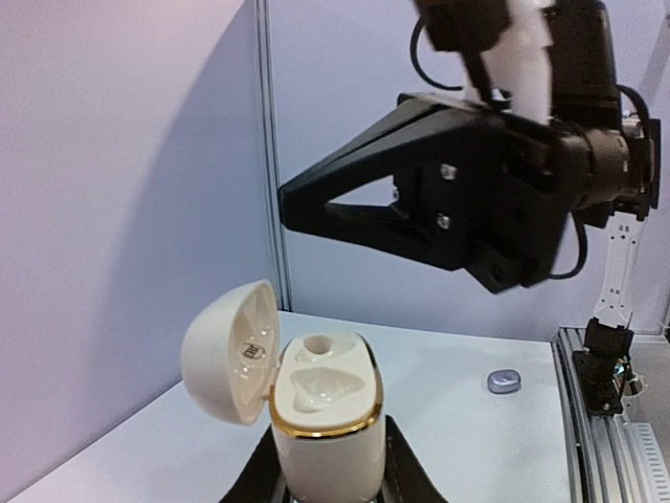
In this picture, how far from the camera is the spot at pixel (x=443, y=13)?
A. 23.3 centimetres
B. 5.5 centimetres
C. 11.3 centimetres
C
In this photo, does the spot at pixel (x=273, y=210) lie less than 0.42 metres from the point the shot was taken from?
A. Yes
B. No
B
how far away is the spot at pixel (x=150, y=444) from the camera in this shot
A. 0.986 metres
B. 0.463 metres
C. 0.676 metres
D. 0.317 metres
B
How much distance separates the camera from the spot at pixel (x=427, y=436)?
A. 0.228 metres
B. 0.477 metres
B
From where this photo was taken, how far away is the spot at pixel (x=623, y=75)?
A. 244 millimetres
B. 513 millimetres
B
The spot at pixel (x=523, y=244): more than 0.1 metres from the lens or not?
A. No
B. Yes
B
